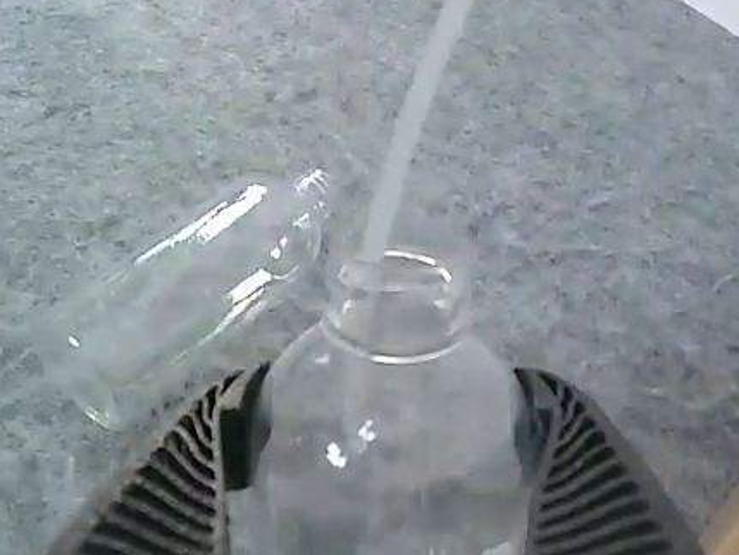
Of the spot at (357, 99) and the spot at (576, 457), the camera is closer to the spot at (576, 457).
The distance between the camera and the spot at (359, 123) comes out to 341 mm.
The Euclidean distance from the spot at (359, 123) to the spot at (576, 457) measures 258 mm.
